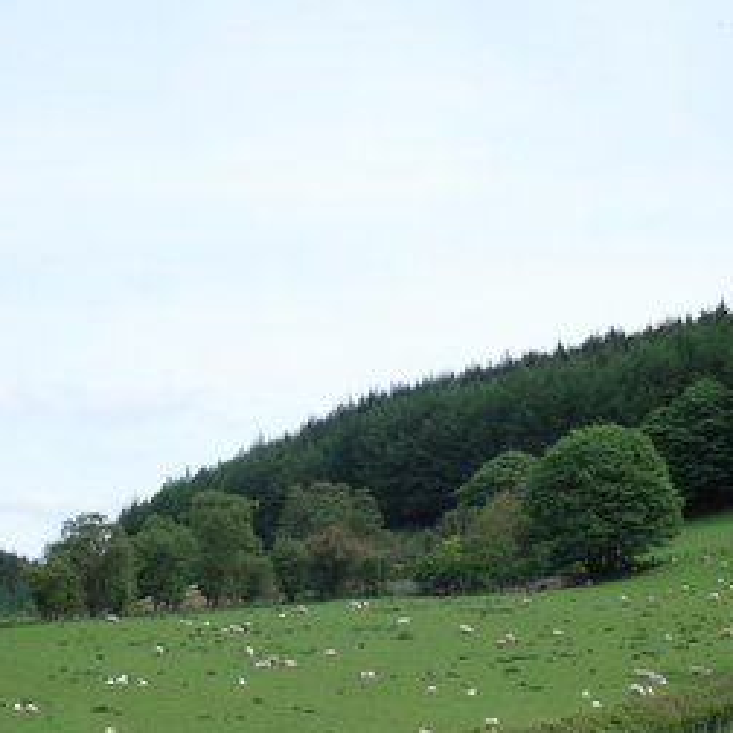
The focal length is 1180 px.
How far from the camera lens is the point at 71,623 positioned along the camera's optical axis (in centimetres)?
6896

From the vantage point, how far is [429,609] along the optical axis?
73.5 m

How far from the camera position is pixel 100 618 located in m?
75.1

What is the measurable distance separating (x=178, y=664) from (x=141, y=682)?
4.89 m

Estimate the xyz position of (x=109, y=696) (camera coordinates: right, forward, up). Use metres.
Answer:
(-10.41, 46.19, -13.29)

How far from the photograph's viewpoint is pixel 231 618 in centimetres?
7327

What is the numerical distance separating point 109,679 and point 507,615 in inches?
1011

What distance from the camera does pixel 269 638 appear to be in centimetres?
6245

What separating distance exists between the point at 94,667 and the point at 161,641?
357 inches

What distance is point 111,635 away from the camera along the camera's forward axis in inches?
2498

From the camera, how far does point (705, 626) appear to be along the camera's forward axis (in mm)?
57838

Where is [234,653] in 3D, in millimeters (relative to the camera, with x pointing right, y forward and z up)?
(-6643, 57564, -14320)

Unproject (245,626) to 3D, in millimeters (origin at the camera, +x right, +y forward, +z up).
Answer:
(-7015, 66873, -15079)

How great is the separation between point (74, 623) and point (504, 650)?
27461mm

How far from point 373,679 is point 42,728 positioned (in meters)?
14.9

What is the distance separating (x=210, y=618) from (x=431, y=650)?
866 inches

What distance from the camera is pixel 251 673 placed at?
51.7 m

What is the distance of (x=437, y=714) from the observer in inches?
1686
